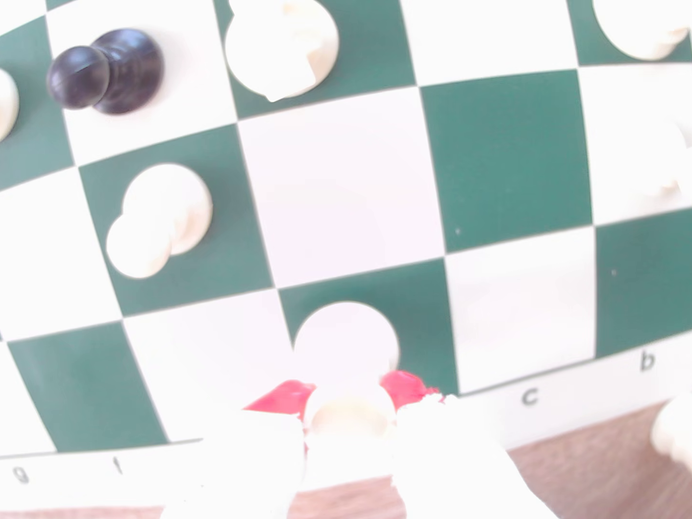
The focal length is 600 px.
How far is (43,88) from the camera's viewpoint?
11.0 cm

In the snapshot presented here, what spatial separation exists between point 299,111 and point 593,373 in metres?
0.10

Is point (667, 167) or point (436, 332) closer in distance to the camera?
point (667, 167)

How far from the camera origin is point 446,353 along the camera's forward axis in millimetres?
135

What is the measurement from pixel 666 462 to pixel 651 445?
14 millimetres

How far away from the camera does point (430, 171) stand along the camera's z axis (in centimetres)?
12.1

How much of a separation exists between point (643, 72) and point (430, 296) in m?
0.07

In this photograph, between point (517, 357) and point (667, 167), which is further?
point (517, 357)

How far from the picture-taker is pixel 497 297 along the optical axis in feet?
0.43

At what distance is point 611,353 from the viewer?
13.9 cm

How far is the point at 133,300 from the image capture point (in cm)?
12.7

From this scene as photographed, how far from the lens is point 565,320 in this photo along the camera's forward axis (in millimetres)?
134

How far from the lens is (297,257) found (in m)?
0.13

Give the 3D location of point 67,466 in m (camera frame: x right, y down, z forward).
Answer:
(-0.078, 0.058, 0.141)

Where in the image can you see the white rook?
(348, 414)

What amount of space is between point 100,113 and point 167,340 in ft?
0.18

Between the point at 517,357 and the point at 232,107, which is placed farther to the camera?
the point at 517,357

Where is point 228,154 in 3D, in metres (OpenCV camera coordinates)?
(-0.024, -0.022, 0.118)
